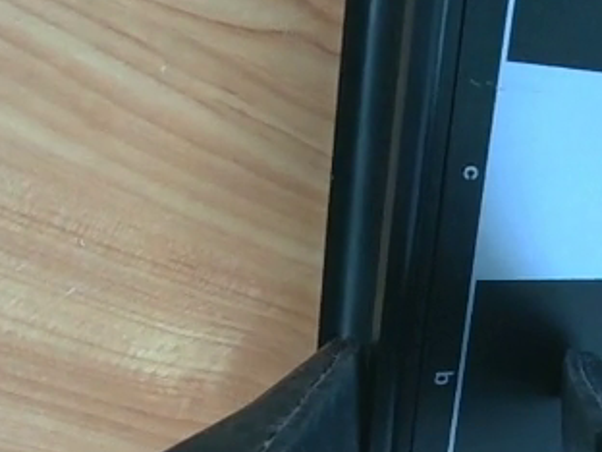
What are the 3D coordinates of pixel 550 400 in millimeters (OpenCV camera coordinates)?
(45, 31, 143)

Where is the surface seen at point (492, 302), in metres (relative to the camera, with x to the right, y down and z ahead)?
(0.032, 0.013, 0.134)

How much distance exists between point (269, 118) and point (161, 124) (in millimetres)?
19

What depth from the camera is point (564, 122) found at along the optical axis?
128 mm

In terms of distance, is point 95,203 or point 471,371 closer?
point 471,371

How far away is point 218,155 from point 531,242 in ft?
0.20

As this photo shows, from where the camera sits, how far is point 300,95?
0.521 ft

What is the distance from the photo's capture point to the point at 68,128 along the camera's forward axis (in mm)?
153

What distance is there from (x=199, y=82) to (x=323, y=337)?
0.166 feet

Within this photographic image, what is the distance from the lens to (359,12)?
0.13 m

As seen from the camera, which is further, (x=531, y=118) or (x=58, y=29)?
(x=58, y=29)

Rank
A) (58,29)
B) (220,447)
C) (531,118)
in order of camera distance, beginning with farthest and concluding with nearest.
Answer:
(58,29) → (531,118) → (220,447)

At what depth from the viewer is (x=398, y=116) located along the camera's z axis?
12.4 cm

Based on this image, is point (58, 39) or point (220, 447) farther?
point (58, 39)

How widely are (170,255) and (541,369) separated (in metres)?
0.07

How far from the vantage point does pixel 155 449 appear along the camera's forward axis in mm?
173

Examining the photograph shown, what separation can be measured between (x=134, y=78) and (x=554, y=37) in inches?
2.85

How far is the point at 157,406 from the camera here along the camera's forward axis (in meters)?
0.17

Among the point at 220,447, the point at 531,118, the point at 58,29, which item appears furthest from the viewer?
the point at 58,29

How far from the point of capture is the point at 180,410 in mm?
172

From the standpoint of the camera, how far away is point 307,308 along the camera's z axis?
0.17 metres

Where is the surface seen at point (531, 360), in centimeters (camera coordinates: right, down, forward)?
(4.0, 2.3, 13.9)

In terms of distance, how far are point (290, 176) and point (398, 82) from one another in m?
0.04
